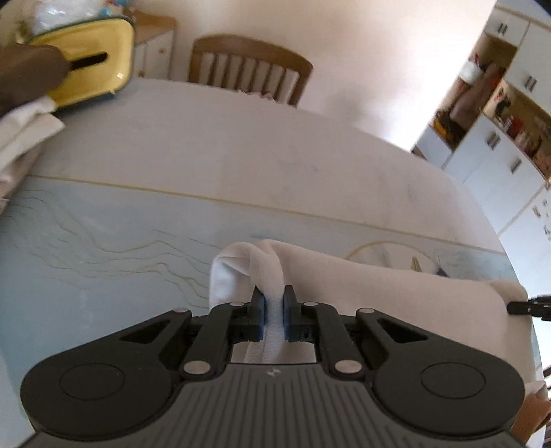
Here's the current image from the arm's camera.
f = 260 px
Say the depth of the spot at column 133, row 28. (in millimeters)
248 mm
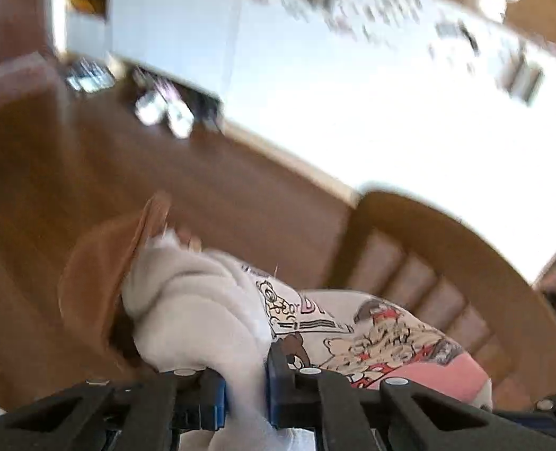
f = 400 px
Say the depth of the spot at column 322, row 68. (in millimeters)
1576 mm
